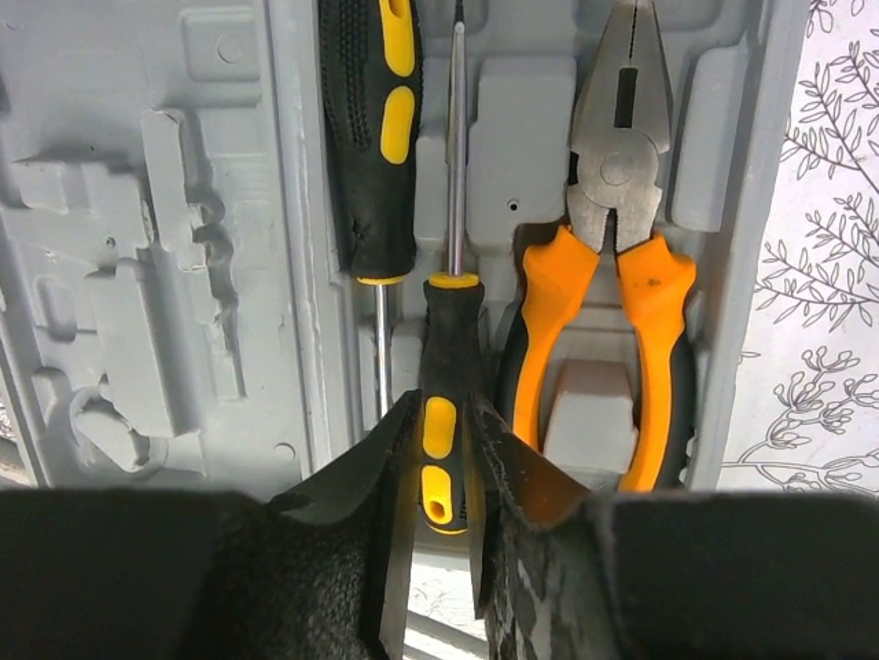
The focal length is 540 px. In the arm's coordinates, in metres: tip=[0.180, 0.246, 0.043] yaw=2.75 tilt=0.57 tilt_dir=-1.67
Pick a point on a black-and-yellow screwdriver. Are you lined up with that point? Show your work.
Black-and-yellow screwdriver: pixel (371, 138)
Where the gripper would land: (450, 383)
Gap right in the image: about -0.021 m
Gap up in the image: about 0.070 m
Image right, in the arm's axes = (cos(yaw), sin(yaw)) = (cos(2.75), sin(2.75)) = (-0.924, 0.382)
Image up, in the arm's axes = (-sin(yaw), cos(yaw)) = (-0.382, -0.924)
Move = gap right * image right + gap up * image up = -0.021 * (-0.924, 0.382) + 0.070 * (-0.382, -0.924) = (-0.007, -0.073) m
New position = tip + move = (0.180, 0.246) + (-0.007, -0.073) = (0.173, 0.173) m
Distance to move = sqrt((-0.007)^2 + (-0.073)^2) = 0.073 m
Lined up (within 0.02 m)? 0.073 >= 0.02, so no
